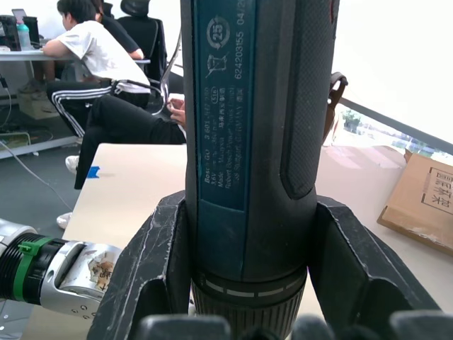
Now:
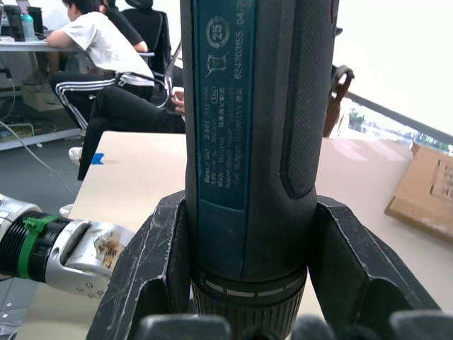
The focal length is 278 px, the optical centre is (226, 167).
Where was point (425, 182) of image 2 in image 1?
[417, 190]
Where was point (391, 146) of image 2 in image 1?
[385, 153]
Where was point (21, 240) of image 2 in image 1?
[16, 263]
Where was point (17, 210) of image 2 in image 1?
[12, 233]
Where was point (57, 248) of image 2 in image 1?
[52, 270]
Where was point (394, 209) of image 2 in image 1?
[386, 218]
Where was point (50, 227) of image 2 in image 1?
[45, 250]
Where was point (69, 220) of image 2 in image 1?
[64, 241]
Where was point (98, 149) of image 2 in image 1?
[94, 162]
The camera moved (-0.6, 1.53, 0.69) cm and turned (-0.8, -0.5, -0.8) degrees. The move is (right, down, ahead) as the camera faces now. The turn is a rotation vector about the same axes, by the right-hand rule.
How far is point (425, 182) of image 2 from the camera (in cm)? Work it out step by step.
Same point in image 1: (417, 190)
Lens distortion: small
With the camera's turn undone = (417, 190) rotated by (0.8, 0.5, 0.8) degrees = (420, 189)
Shift in y = 189 - 182 = 7 px, too small to triangulate
Depth by eye ≈ 55.1 cm
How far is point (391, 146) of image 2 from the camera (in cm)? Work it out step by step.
Same point in image 1: (385, 153)
Lens distortion: small
With the camera's turn undone = (385, 153) rotated by (0.8, 0.5, 0.8) degrees = (389, 151)
Shift in y = 151 - 146 = 5 px, too small to triangulate
Depth by eye ≈ 86.1 cm
